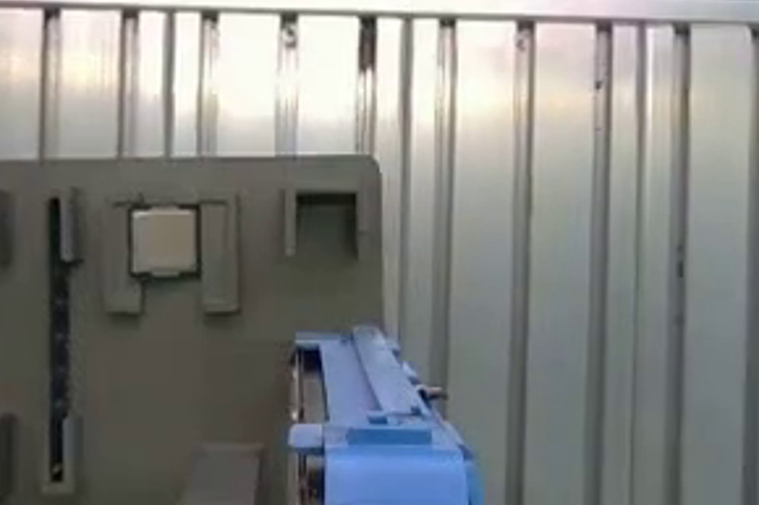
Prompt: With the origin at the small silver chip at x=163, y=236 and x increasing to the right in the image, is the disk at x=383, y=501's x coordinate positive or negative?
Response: Positive.

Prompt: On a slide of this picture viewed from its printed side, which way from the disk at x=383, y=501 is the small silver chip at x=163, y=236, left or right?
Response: Left.

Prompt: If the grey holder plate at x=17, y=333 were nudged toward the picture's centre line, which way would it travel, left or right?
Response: Right.

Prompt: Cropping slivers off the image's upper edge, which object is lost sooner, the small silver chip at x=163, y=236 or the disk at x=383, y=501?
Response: The small silver chip.

